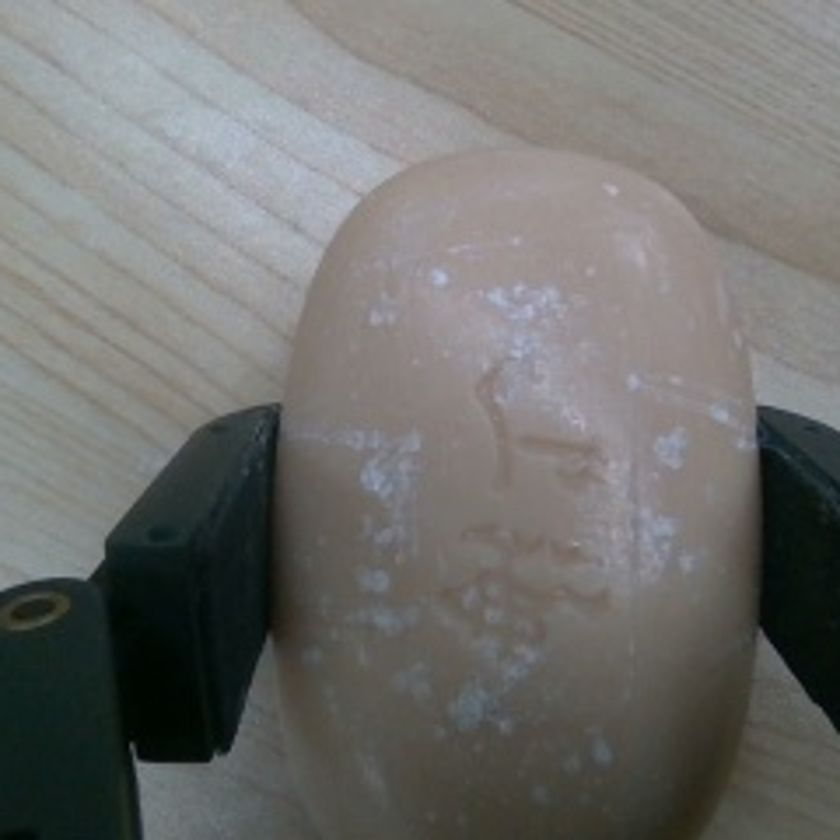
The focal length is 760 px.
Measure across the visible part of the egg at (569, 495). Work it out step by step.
Real size ~ 4.8 cm
Edge pixels: (278, 495), (757, 495)
Apparent size = 757 - 278 = 479 px
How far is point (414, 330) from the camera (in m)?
0.073
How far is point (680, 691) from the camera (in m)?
0.069
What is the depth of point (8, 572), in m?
0.107
